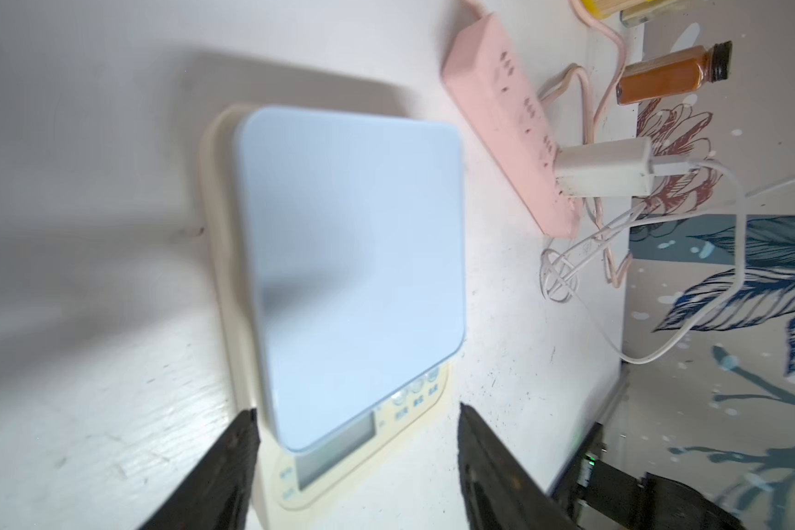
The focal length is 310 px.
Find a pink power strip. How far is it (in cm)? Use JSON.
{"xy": [490, 88], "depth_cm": 19.8}
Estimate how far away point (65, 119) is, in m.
0.10
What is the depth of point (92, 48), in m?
0.10
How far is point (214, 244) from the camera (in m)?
0.13
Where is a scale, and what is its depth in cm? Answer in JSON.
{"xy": [334, 195], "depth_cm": 12.7}
